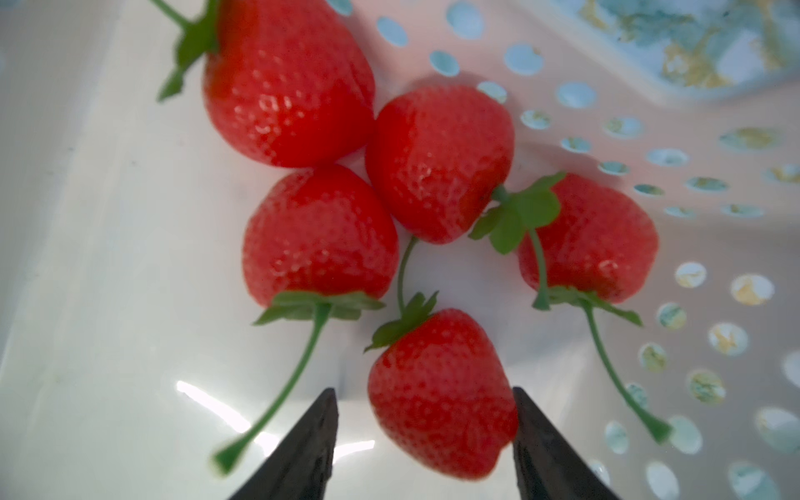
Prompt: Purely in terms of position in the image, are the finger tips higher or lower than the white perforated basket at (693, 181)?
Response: Lower

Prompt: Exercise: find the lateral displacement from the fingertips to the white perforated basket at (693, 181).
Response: Right 0.074 meters

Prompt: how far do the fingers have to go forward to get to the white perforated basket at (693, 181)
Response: Approx. 0.012 meters

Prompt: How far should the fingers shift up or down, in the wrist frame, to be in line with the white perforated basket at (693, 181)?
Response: Up 0.069 meters

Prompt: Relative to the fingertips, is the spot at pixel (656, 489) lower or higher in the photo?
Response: Lower

